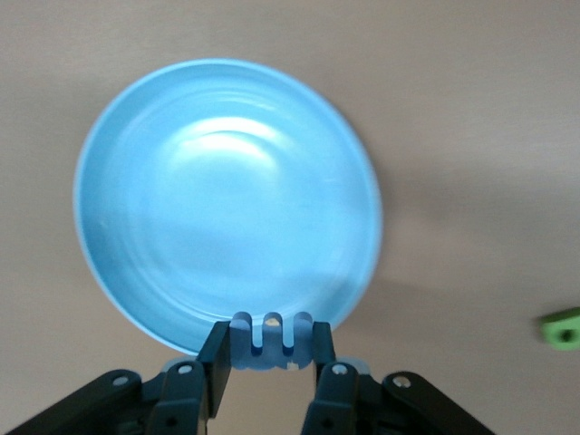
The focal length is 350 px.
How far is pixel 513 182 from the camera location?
225mm

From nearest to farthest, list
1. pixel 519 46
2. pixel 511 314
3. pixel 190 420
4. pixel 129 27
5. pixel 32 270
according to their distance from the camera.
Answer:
1. pixel 190 420
2. pixel 519 46
3. pixel 129 27
4. pixel 511 314
5. pixel 32 270

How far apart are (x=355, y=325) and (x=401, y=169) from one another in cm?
11.8

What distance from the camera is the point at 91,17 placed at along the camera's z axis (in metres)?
0.23

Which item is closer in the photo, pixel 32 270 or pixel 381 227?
pixel 381 227

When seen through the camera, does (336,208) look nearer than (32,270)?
Yes

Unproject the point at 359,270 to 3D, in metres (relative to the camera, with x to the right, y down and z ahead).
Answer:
(0.042, 0.031, 0.224)

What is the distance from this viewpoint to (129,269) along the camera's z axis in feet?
0.84

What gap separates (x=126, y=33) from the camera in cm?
22.8

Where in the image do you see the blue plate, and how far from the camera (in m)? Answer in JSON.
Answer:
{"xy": [227, 198], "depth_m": 0.241}

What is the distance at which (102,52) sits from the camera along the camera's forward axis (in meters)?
0.23

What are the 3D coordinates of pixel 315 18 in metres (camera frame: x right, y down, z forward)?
(0.014, -0.124, 0.214)

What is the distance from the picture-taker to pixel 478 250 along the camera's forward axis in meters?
0.24

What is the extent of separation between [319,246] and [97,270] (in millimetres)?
155

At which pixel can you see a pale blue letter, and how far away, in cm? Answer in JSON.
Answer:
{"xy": [270, 343], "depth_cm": 14.5}

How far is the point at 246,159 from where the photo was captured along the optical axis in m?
0.23

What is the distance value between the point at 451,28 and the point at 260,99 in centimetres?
12.2

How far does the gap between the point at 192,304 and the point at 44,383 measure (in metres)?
0.17

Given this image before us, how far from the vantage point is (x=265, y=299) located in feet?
0.83
